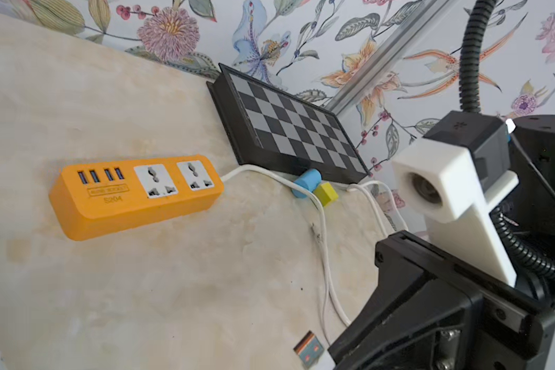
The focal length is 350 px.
Determine whether the orange power strip at 134,195 is narrower than 10 centimetres. Answer yes or no. -> yes
Compute the real length of the orange power strip at 134,195. Give it in cm. No need to be exact. Write numbers in words. -> sixteen centimetres
